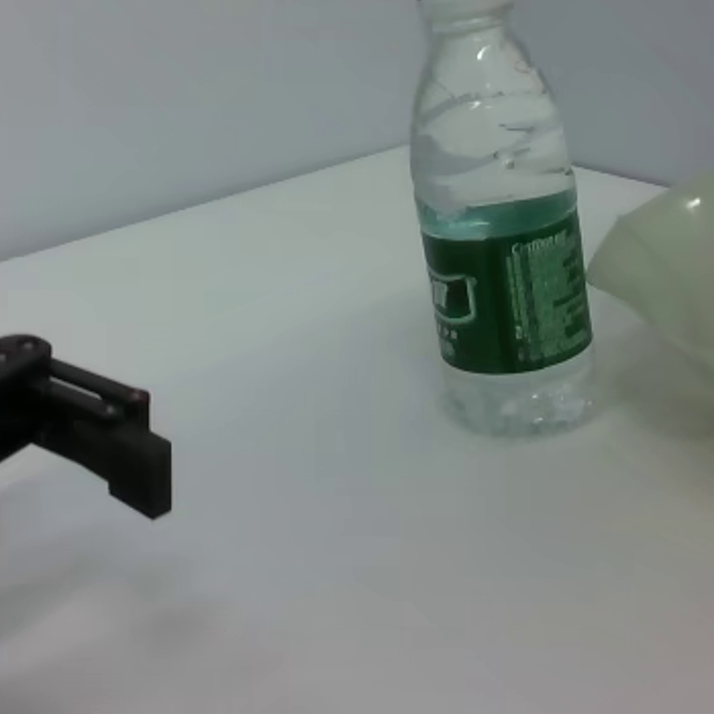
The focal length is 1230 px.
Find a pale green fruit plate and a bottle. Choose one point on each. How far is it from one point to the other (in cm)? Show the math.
Pale green fruit plate: pixel (682, 260), depth ~ 52.2 cm
Bottle: pixel (490, 162), depth ~ 44.0 cm
Offset in the image plane ~ 9.7 cm
Depth offset = 52.2 - 44.0 = 8.2 cm
Straight-line distance = sqrt(offset in the image plane**2 + depth offset**2) = sqrt(9.7**2 + 8.2**2) = 12.7 cm
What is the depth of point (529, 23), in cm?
82.9
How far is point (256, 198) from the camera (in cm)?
88.8
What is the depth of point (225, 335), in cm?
63.6
